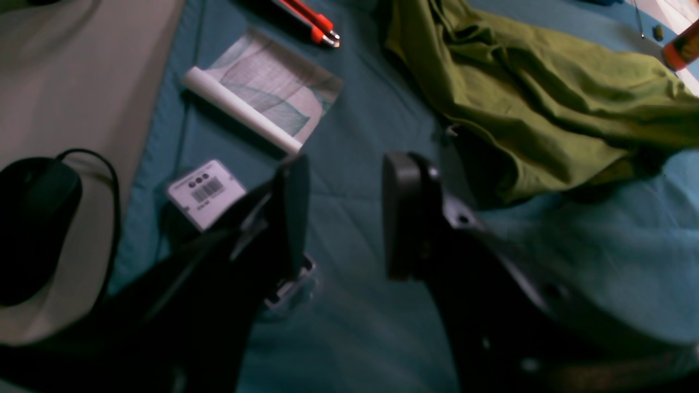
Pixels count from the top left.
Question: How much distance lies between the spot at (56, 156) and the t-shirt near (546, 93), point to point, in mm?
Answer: Roughly 514 millimetres

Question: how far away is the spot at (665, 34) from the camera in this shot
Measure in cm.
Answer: Roughly 55.5 centimetres

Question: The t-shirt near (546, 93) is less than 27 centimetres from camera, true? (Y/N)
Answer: N

